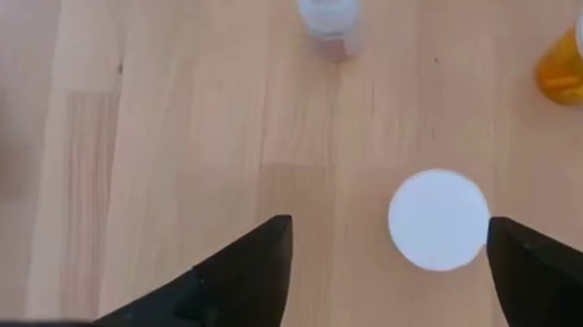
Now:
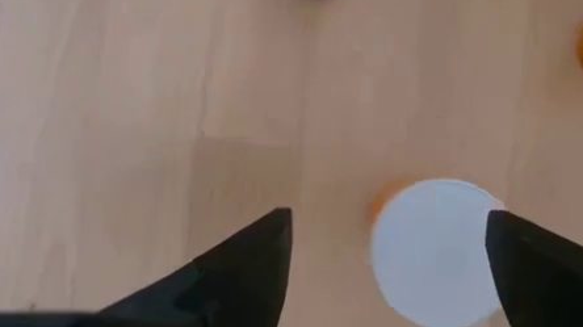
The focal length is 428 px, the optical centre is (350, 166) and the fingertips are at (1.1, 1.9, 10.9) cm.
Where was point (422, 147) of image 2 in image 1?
[426, 160]
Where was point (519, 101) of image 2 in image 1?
[495, 120]
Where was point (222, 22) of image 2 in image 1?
[273, 83]
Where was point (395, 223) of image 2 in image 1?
[406, 207]
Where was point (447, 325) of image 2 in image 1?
[458, 266]
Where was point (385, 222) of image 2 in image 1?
[395, 208]
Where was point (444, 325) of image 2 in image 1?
[457, 266]
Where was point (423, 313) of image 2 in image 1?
[441, 262]
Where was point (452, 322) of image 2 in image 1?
[461, 262]
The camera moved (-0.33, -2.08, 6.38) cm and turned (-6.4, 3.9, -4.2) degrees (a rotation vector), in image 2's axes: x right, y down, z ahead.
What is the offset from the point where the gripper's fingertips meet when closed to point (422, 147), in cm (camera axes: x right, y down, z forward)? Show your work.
Same point in image 1: (426, 160)
Lens distortion: small
Without the rotation = (426, 160) rotated by (6.4, -3.9, 4.2) degrees = (399, 117)
Disparity in y = 117 - 147 = -30 px
Pixels from centre = 117 - 166 = -49 px
Depth = (focal length · move down - pixels from centre · move ahead) / disparity = (428 · (-2.08) - (-49) · 6.38) / (-30) = (-890.24 - (-312.62)) / (-30) = -577.62 / (-30) = 19.3 cm
Right of the camera = (x - centre x) · depth / focal length = (422 - 350) · 19.3 / 428 = 3.2 cm
Down from the camera = (y - centre y) · depth / focal length = (147 - 166) · 19.3 / 428 = -0.9 cm
Offset = (right, down, depth) - fingertips = (3.2, -0.9, 19.3) - (1.1, 1.9, 10.9) = (2.1, -2.8, 8.4) cm
Between the fingers? no
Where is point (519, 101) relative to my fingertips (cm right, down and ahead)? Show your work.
Same point in image 1: (495, 120)
Lens distortion: small
Without the rotation = (495, 120) rotated by (6.4, -3.9, 4.2) degrees = (470, 82)
Disparity in x = 470 - 519 = -49 px
Pixels from centre = 470 - 350 = 120 px
Depth = (focal length · move right - pixels from centre · move ahead) / disparity = (428 · (-0.33) - 120 · 6.38) / (-49) = (-141.24 - 765.6) / (-49) = -906.84 / (-49) = 18.5 cm
Right of the camera = (x - centre x) · depth / focal length = (519 - 350) · 18.5 / 428 = 7.3 cm
Down from the camera = (y - centre y) · depth / focal length = (101 - 166) · 18.5 / 428 = -2.8 cm
Offset = (right, down, depth) - fingertips = (7.3, -2.8, 18.5) - (1.1, 1.9, 10.9) = (6.2, -4.7, 7.6) cm
Between the fingers? no
